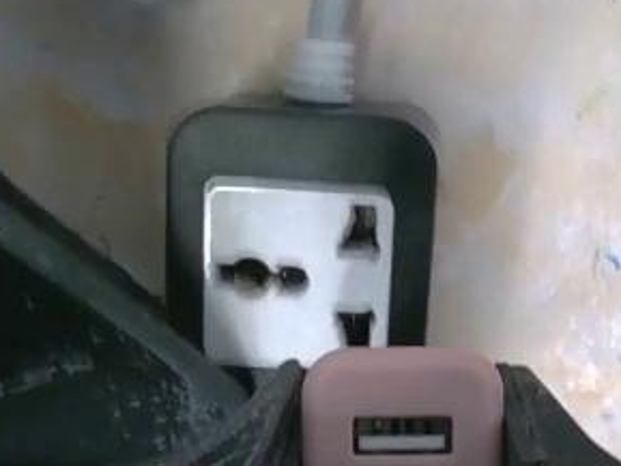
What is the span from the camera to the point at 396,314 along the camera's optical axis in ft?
0.56

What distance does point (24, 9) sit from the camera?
200 millimetres

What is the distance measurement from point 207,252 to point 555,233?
2.91 inches

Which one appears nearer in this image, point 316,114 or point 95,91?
point 316,114

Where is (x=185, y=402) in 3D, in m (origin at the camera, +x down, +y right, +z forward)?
(0.030, -0.021, 0.167)

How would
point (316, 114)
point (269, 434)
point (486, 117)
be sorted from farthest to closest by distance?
point (486, 117)
point (316, 114)
point (269, 434)

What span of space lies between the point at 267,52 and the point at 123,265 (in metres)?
0.06

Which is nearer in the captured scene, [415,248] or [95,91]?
[415,248]

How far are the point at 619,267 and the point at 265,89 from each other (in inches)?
3.32

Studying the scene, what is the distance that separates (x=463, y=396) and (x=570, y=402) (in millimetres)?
95

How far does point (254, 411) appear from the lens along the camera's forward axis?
0.392 ft

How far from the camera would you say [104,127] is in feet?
0.67

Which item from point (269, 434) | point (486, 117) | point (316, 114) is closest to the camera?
point (269, 434)

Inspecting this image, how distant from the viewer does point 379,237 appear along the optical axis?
6.64 inches

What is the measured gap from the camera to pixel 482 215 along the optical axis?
0.20 m

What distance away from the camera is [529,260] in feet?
0.65

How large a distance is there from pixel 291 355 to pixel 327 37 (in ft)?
0.21

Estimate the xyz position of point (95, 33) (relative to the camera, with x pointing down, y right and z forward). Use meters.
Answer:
(-0.041, -0.043, 0.199)

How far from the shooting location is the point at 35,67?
0.20m

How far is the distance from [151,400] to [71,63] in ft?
0.25

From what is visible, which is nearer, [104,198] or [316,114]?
[316,114]

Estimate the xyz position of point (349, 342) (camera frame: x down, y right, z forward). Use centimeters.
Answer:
(2.0, 0.8, 17.3)

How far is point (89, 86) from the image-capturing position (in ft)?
0.66
